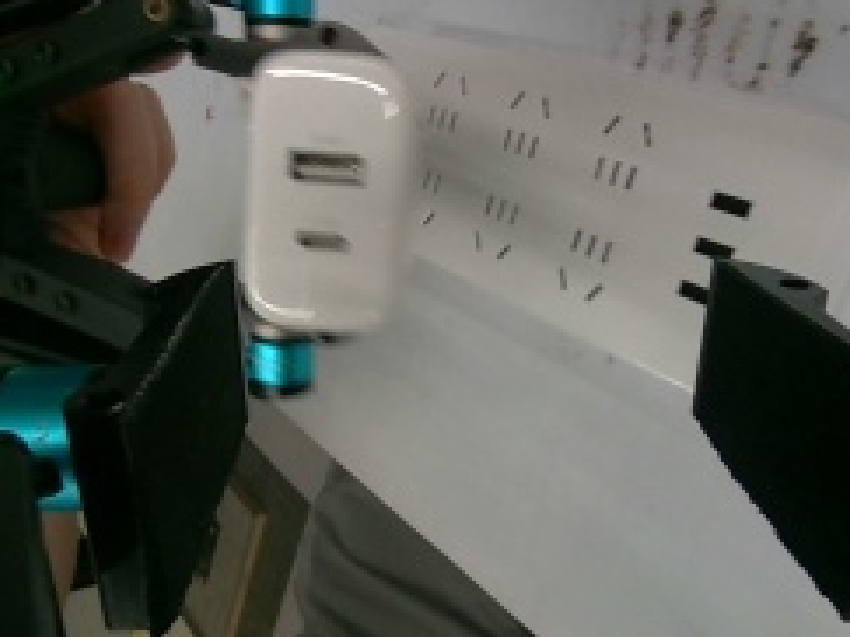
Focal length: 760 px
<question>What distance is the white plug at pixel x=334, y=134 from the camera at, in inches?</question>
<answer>5.8</answer>
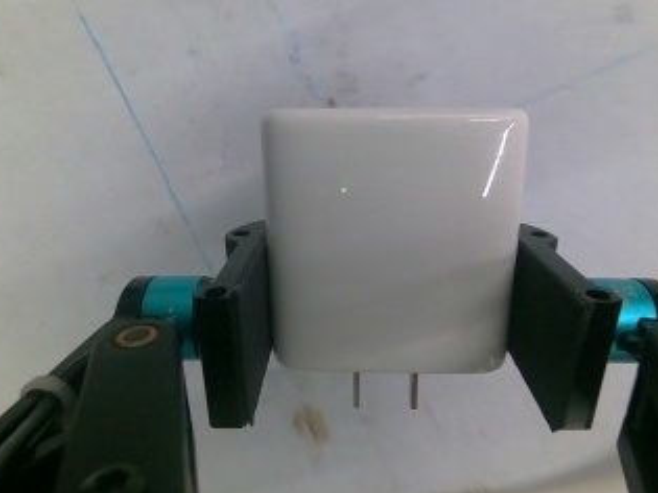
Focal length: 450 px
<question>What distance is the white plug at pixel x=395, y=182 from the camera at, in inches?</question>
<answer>3.3</answer>
